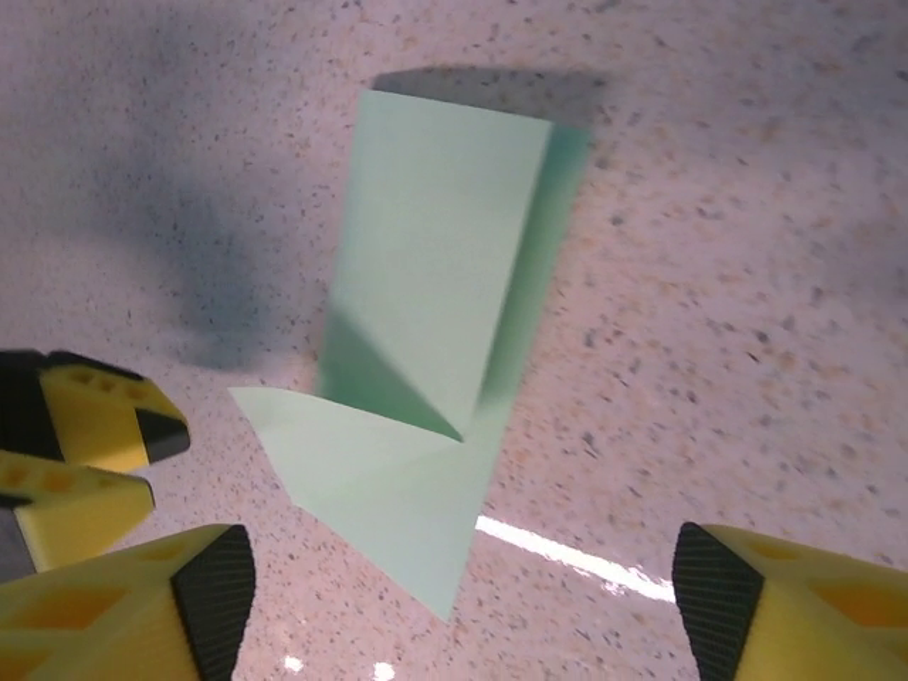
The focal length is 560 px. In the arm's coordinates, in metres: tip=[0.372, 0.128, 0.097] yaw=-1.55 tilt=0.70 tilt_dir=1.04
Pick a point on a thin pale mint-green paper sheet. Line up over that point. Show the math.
Thin pale mint-green paper sheet: at (461, 192)
Going straight down, the gripper lands at: (640, 432)
Gap right in the picture ≈ -0.064 m
Gap up in the picture ≈ 0.076 m
Picture right, in the arm's axes = (cos(yaw), sin(yaw)) = (cos(-1.55), sin(-1.55)) = (0.021, -1.000)
Picture up, in the arm's axes = (-sin(yaw), cos(yaw)) = (1.000, 0.021)
Move = gap right × picture right + gap up × picture up = -0.064 × (0.021, -1.000) + 0.076 × (1.000, 0.021) = (0.075, 0.066) m
New position = tip + move = (0.372, 0.128) + (0.075, 0.066) = (0.447, 0.194) m
Distance to move = √(0.075² + 0.066²) = 0.100 m
Lined up before the move (within 0.02 m)? 0.100 ≥ 0.02, so no
